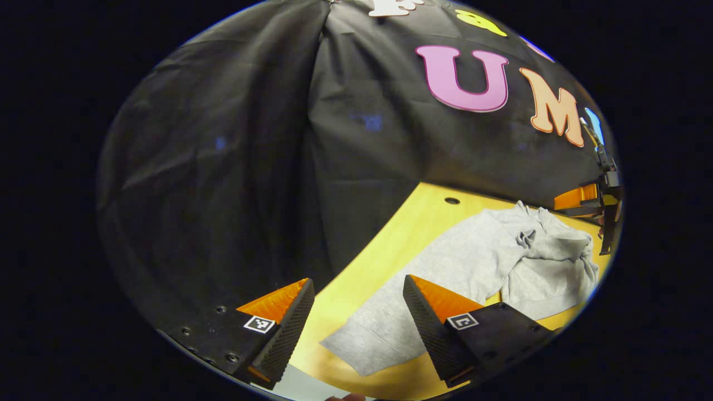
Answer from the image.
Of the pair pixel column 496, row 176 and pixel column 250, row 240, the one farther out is pixel column 496, row 176.
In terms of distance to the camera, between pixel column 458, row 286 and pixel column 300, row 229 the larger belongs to pixel column 300, row 229.
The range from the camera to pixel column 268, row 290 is 49.2 cm.
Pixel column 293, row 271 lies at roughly 62.5 cm from the camera.
